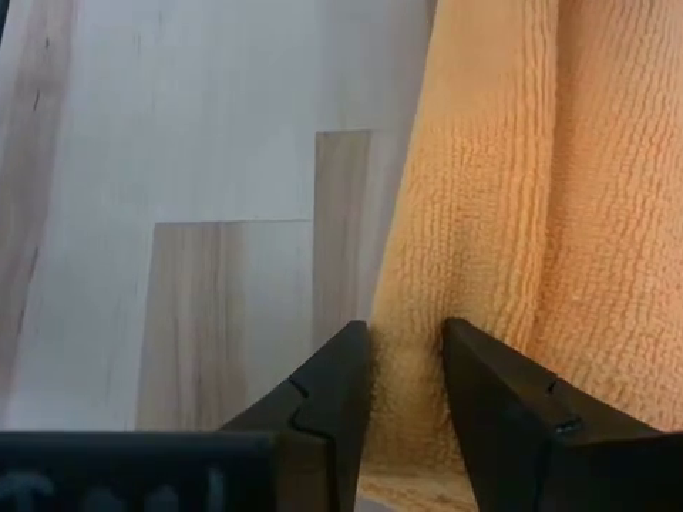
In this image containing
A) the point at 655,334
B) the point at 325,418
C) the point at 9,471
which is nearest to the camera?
the point at 9,471

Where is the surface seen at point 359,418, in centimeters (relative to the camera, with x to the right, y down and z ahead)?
(0.3, 2.9, 8.1)

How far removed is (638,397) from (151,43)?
0.16 meters

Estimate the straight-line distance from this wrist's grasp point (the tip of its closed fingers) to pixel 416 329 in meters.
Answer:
0.005

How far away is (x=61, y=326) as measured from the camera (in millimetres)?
117

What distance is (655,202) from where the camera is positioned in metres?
0.11

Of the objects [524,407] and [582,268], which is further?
[582,268]

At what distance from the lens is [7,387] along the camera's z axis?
114 millimetres

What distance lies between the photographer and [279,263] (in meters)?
0.12

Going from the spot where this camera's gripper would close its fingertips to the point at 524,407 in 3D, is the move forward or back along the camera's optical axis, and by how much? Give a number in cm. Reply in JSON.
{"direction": "back", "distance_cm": 4.5}

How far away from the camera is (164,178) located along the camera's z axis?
124mm

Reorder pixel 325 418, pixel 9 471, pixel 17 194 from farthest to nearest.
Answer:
pixel 17 194 > pixel 325 418 > pixel 9 471

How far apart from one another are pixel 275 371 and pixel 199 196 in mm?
50

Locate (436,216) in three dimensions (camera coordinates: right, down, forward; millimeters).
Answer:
(23, -9, 109)

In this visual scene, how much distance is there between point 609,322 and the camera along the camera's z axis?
102mm

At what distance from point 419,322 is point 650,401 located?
54 mm

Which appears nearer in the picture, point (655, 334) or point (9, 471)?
point (9, 471)

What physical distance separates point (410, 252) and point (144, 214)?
2.76 inches

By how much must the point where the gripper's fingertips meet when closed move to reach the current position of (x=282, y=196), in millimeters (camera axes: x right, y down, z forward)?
(-30, -34, 13)

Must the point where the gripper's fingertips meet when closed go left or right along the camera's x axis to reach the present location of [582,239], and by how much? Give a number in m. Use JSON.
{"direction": "right", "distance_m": 0.043}

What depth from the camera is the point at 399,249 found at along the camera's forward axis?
10.9cm

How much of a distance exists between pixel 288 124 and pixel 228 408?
75mm

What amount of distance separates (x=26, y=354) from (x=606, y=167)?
15.1cm

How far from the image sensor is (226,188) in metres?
0.12

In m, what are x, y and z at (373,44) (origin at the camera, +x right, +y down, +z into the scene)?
(0.009, -0.060, 0.130)

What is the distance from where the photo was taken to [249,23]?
5.29 inches

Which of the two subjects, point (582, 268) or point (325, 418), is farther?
point (582, 268)
